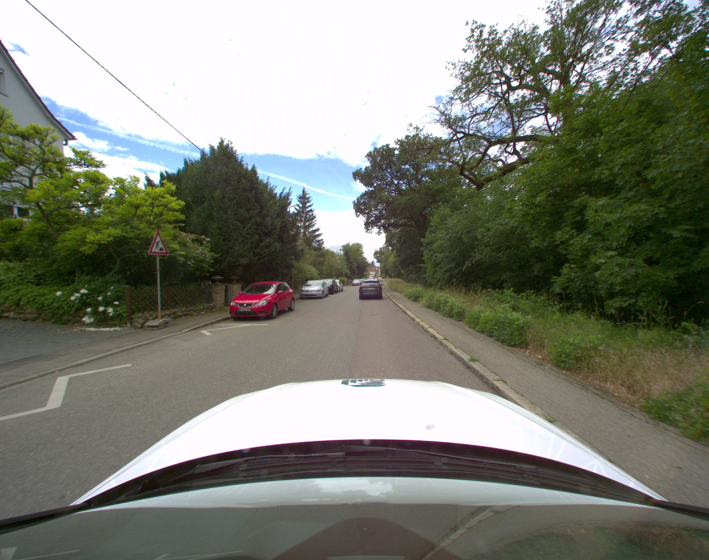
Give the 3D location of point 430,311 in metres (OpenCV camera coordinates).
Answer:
(2.95, 1.37, 11.01)

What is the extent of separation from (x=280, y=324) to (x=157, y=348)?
3.49 m

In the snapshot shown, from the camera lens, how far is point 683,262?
4781mm

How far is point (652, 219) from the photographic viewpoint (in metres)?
4.87

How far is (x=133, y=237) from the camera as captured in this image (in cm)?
915

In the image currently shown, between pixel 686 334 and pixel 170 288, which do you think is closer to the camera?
pixel 686 334

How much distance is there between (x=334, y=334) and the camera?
727 cm

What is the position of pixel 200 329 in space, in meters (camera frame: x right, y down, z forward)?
(-4.84, 1.53, 8.08)

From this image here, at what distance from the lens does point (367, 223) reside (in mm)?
33613

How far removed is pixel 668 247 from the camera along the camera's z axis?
500 centimetres

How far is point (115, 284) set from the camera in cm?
981

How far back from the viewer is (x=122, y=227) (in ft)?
25.6

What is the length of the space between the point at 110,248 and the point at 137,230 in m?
1.77

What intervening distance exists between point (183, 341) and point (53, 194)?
462cm

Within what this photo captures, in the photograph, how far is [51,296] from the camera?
312 inches

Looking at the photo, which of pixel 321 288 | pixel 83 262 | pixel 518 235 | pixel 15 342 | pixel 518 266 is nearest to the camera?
pixel 15 342

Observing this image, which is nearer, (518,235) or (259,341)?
(259,341)

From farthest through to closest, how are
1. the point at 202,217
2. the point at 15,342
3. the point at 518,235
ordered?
1. the point at 202,217
2. the point at 518,235
3. the point at 15,342

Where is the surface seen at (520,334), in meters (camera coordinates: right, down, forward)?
(3.37, 1.16, 5.54)

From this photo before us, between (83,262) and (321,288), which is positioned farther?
(321,288)

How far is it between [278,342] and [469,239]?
461 inches

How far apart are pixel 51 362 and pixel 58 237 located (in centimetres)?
603

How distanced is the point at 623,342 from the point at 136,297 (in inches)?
481
